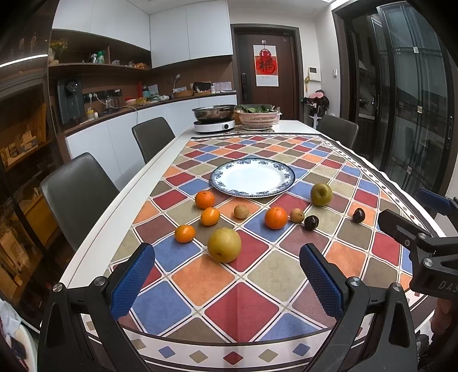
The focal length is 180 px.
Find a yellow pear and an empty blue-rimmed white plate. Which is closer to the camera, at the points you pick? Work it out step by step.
Yellow pear: at (224, 245), depth ≈ 22.7 cm
Empty blue-rimmed white plate: at (283, 170), depth ≈ 46.4 cm
Comparison: 22.7 < 46.4
Closer: yellow pear
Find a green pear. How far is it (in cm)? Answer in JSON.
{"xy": [321, 194], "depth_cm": 31.7}
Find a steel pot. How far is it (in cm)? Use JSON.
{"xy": [214, 116], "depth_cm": 90.8}
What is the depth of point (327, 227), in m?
0.282
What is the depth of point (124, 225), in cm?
33.2
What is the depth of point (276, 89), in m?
2.173
